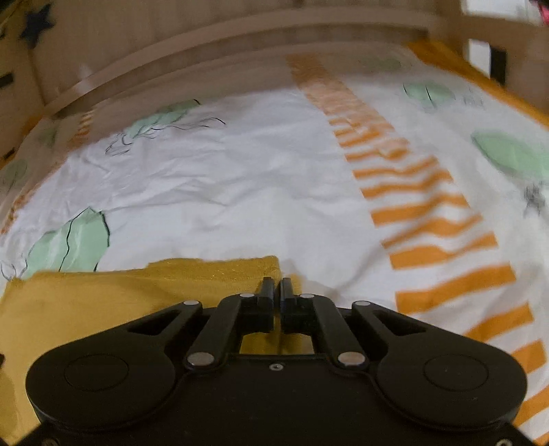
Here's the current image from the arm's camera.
| more distant: pixel [257, 8] or pixel [347, 285] | pixel [257, 8] |
| farthest of pixel [373, 79] and pixel [167, 75] | pixel [167, 75] |
| pixel [229, 344] depth (from camera) | 6.6 centimeters |
| Distance (pixel [323, 34], pixel [373, 79]) | 40.1 centimeters |
| camera depth of pixel [323, 34] | 68.9 centimeters |
